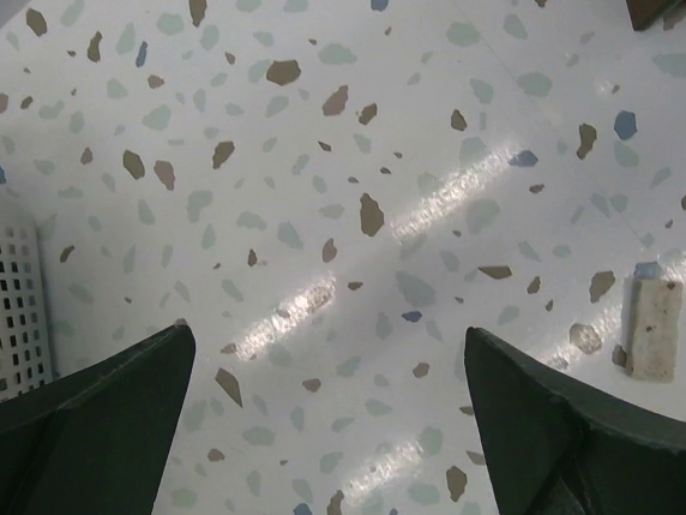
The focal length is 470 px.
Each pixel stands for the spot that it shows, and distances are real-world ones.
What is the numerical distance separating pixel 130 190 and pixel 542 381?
0.282 metres

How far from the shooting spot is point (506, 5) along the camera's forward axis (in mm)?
262

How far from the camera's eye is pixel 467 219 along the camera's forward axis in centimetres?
26.7

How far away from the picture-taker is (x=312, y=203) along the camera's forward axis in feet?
0.927

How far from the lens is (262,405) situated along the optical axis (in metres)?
0.289

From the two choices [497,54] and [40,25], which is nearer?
[497,54]

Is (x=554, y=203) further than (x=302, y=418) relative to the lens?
No

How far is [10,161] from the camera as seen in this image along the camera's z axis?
0.317m

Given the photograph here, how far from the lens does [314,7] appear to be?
11.05 inches

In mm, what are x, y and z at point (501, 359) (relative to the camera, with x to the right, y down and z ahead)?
(38, 24, 111)

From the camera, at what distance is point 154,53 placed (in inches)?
11.76

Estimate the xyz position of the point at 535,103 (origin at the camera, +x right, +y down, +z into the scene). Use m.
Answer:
(0.109, -0.087, 0.260)

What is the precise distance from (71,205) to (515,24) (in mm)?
298

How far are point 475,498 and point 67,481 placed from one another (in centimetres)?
24.6

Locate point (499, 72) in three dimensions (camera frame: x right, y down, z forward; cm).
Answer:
(8.9, -10.5, 26.3)

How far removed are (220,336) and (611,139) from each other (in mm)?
256

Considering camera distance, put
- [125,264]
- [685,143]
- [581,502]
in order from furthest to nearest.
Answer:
[125,264] > [685,143] > [581,502]

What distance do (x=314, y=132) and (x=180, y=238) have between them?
107mm

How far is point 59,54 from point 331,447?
1.013 feet

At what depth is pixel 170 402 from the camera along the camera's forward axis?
0.129 metres

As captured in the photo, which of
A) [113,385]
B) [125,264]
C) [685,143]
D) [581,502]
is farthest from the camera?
[125,264]

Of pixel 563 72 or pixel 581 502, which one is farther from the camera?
pixel 563 72

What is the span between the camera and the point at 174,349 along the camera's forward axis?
0.132m
